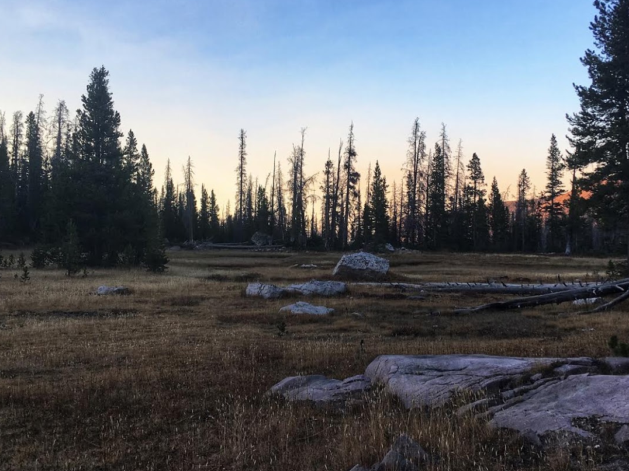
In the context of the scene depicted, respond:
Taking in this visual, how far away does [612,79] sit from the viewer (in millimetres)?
23975

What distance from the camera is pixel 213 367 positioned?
9948mm

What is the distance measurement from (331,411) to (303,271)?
2966 cm

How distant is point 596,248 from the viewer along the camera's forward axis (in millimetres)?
70051

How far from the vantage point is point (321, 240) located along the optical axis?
235 ft

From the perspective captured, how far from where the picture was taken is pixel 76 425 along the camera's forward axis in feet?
23.2

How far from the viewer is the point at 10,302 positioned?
747 inches

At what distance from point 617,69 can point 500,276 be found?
49.6ft

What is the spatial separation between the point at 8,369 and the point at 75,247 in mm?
22902

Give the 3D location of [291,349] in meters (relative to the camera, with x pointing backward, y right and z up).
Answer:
(-11.48, -0.49, -2.58)

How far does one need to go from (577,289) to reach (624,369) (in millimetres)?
15051

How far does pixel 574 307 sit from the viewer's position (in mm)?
19379

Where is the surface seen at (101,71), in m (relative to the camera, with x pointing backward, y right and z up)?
(-38.23, -16.24, 12.59)

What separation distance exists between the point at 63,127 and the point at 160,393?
3267 inches

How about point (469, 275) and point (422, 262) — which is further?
point (422, 262)

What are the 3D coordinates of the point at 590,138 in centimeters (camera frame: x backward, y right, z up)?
(-2526, 1452, 510)

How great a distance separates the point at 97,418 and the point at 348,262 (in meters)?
25.1

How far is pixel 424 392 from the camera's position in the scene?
6.97 metres

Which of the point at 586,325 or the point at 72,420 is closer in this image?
the point at 72,420

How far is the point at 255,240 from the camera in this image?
7417 centimetres

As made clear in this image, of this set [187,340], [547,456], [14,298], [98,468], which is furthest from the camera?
[14,298]

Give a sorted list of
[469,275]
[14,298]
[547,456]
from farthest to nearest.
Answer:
[469,275]
[14,298]
[547,456]

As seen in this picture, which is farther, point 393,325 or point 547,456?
point 393,325
